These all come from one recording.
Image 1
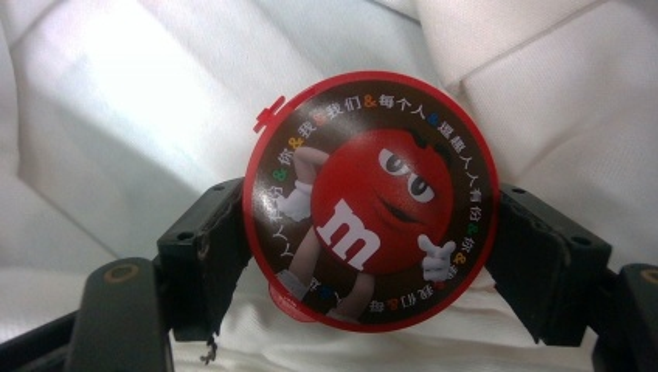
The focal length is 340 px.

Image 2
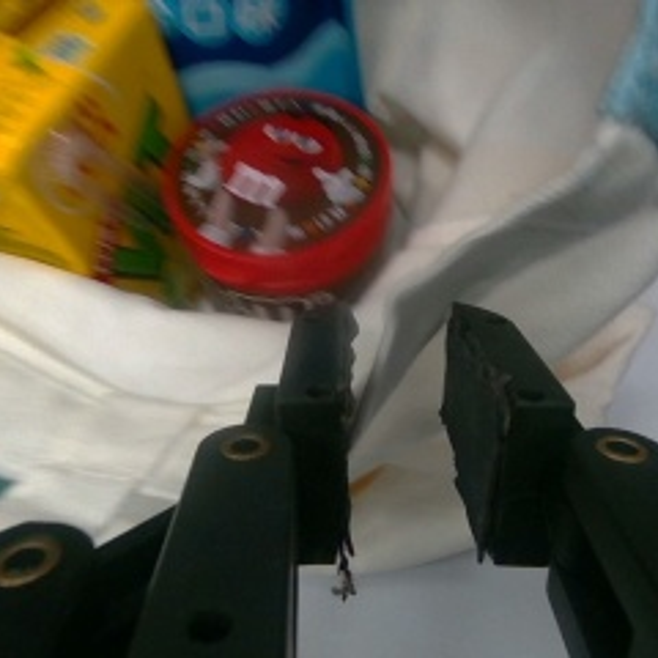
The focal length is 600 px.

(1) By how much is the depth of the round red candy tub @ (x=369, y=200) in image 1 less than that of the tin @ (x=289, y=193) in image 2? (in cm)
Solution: 8 centimeters
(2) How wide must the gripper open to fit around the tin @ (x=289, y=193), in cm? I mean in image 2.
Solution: 6 centimeters
